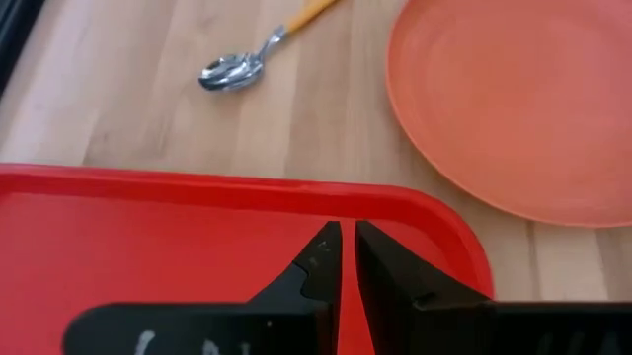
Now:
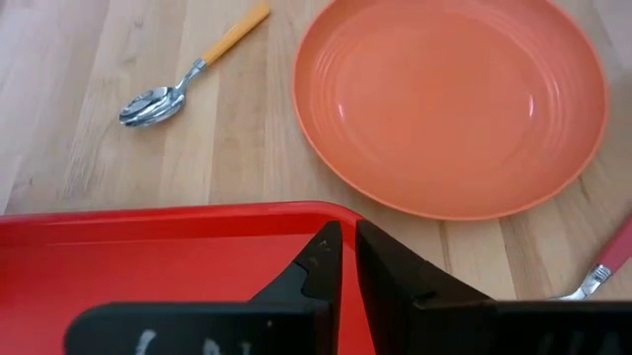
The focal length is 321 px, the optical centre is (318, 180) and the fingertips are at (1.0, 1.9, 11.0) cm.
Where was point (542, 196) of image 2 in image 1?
out of view
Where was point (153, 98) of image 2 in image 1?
[233, 63]
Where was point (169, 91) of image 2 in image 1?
[248, 57]
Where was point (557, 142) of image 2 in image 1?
out of view
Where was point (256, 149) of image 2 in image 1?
[336, 125]
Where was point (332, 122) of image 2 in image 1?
[420, 107]
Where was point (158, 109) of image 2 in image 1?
[236, 76]
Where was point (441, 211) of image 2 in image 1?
[529, 210]
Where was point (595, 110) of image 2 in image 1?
out of view
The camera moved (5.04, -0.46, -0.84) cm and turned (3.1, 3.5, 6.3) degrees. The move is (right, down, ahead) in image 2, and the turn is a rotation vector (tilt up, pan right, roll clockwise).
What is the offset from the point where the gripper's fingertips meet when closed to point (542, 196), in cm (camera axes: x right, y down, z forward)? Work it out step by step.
Match in image 1: out of view, so can't triangulate
Estimated depth ≈ 22.8 cm
Right of the camera ≈ 16.1 cm
Down from the camera ≈ 1.2 cm
From the fingertips = (right, down, depth) − fingertips = (16.1, 1.2, 22.8) − (1.0, 1.9, 11.0) = (15.1, -0.7, 11.8) cm
If I closed now, would that point be between the fingertips? no
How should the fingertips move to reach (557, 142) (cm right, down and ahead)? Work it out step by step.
Match in image 1: out of view, so can't triangulate
Estimated depth ≈ 25.8 cm
Right of the camera ≈ 19.5 cm
Down from the camera ≈ -3.1 cm
From the fingertips = (right, down, depth) − fingertips = (19.5, -3.1, 25.8) − (1.0, 1.9, 11.0) = (18.5, -5.0, 14.8) cm
If I closed now, would that point be between the fingertips? no
